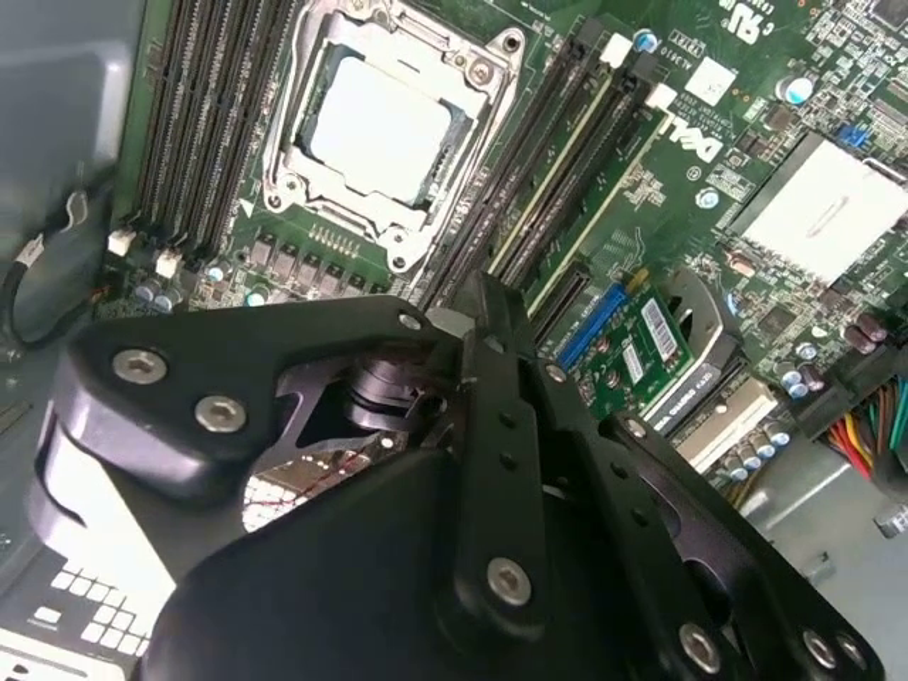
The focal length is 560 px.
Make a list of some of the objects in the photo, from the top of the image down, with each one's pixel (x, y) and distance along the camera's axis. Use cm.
black RAM slot: [278, 24]; 19.2 cm
black RAM slot: [173, 71]; 20.2 cm
black RAM slot: [556, 98]; 19.8 cm
black RAM slot: [622, 118]; 19.7 cm
green motherboard: [582, 156]; 20.6 cm
cylindrical capacitor: [220, 270]; 24.0 cm
black RAM slot: [576, 277]; 22.6 cm
cylindrical capacitor: [146, 291]; 24.8 cm
cylindrical capacitor: [257, 295]; 24.6 cm
cylindrical capacitor: [166, 301]; 25.0 cm
blue expansion slot: [610, 302]; 23.2 cm
cylindrical capacitor: [870, 327]; 22.8 cm
cylindrical capacitor: [853, 335]; 23.5 cm
cylindrical capacitor: [788, 375]; 24.5 cm
cylindrical capacitor: [812, 376]; 24.3 cm
cylindrical capacitor: [776, 433]; 26.3 cm
multicolored wire bundle: [870, 436]; 22.6 cm
cylindrical capacitor: [759, 441]; 26.8 cm
cylindrical capacitor: [751, 460]; 27.1 cm
cylindrical capacitor: [734, 467]; 27.8 cm

